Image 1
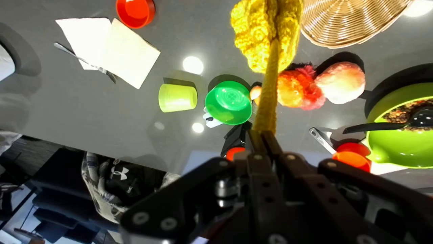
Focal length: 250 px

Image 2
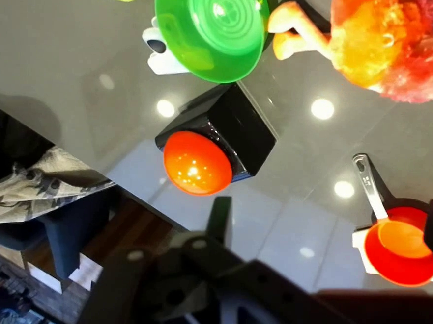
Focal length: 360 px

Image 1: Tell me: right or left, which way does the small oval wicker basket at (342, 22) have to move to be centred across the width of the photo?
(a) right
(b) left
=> (b)
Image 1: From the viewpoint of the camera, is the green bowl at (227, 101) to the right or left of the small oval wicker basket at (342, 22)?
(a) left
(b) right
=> (a)
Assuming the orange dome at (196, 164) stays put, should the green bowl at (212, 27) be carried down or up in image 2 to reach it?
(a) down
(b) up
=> (a)
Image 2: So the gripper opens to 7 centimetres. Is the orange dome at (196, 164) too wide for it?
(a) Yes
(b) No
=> (a)
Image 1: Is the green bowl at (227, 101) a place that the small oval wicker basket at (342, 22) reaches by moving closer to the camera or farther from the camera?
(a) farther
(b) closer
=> (a)
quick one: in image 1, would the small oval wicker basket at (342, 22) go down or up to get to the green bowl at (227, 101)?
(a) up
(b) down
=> (b)
